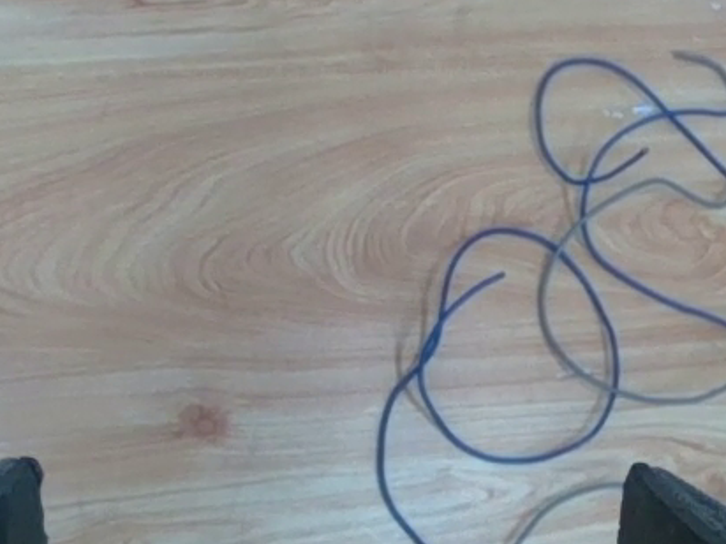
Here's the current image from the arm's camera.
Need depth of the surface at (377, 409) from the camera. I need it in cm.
37.9 centimetres.
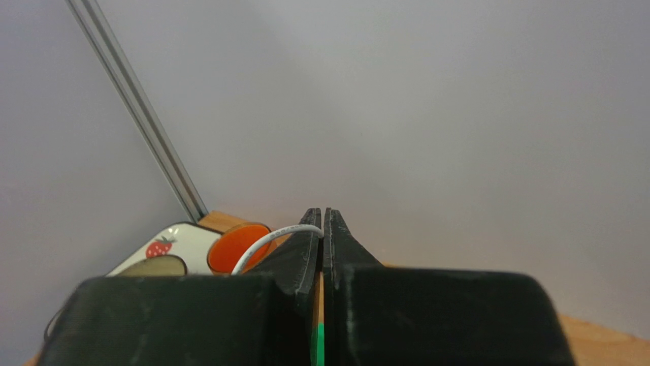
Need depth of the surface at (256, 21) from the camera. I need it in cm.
34.4 centimetres.
